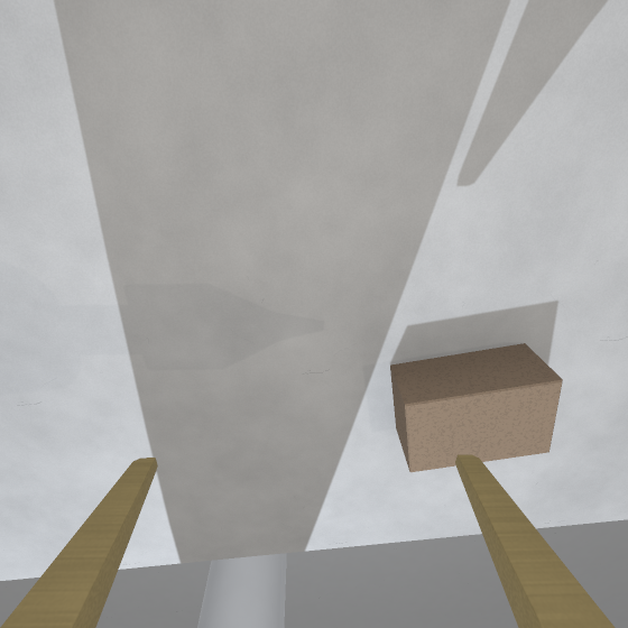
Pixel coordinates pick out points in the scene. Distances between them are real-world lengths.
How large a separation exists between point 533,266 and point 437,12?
0.393 feet

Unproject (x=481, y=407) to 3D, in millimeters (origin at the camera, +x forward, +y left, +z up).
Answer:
(178, -84, -47)

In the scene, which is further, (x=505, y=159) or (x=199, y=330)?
(x=199, y=330)

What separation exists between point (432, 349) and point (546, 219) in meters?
0.09

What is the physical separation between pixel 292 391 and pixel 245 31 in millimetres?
173

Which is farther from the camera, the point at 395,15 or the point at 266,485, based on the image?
the point at 266,485

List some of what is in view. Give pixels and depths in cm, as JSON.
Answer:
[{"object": "box", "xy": [474, 406], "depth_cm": 17.7}]

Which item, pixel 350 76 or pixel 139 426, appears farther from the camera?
pixel 139 426

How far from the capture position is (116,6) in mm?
129

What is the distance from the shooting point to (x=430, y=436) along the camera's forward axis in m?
0.19

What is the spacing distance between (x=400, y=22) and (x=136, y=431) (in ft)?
0.82

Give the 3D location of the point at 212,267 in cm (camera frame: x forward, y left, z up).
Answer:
(17.6, 5.0, 2.3)

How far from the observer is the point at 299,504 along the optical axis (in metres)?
0.26

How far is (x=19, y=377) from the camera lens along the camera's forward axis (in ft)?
0.66

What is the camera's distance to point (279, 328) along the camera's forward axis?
0.19 meters

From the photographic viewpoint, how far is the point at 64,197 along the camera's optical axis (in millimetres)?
158

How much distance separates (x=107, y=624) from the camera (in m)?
2.00

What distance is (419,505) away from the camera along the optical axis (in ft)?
0.88
